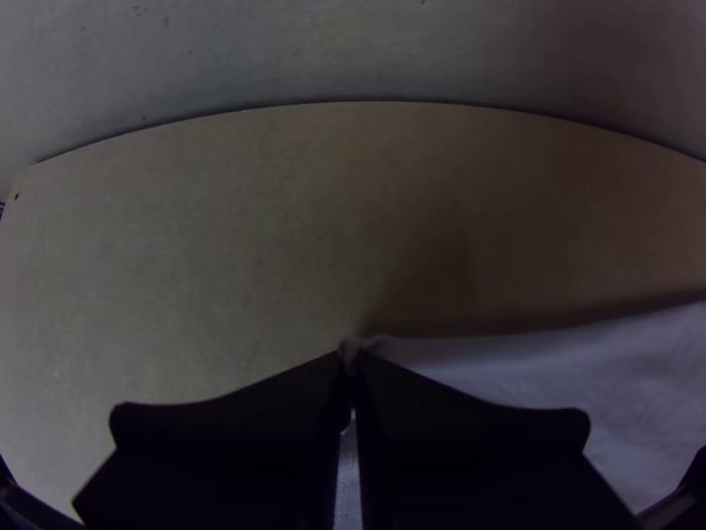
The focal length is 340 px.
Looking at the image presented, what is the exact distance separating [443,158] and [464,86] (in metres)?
0.054

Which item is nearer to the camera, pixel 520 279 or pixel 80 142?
pixel 520 279

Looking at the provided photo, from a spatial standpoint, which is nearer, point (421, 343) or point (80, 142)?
point (421, 343)

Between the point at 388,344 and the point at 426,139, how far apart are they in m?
0.096

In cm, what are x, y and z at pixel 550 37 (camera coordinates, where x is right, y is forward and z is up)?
(9.8, 11.8, 11.3)

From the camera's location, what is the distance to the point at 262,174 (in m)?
0.150

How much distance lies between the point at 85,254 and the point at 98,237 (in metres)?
0.013

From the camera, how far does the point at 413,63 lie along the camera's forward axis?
150 mm

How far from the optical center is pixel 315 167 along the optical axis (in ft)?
0.491

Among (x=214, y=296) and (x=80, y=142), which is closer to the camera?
(x=214, y=296)

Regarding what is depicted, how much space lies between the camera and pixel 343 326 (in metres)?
0.129

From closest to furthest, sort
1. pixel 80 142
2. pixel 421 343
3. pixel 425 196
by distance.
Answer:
pixel 421 343 < pixel 425 196 < pixel 80 142

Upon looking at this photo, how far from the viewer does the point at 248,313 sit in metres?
0.132

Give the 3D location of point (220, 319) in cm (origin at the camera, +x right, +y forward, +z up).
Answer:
(-5.5, 13.2, -2.3)

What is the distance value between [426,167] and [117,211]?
163 millimetres

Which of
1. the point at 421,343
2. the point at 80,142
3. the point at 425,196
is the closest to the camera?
the point at 421,343

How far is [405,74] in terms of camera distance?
15.7cm

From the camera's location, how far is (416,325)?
0.127 metres

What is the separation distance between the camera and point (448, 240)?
0.136 meters

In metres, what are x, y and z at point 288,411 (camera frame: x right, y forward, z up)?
(-0.011, 0.054, -0.025)

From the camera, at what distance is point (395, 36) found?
0.134 meters

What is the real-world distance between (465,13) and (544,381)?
0.163m

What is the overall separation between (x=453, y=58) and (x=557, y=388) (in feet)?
0.528
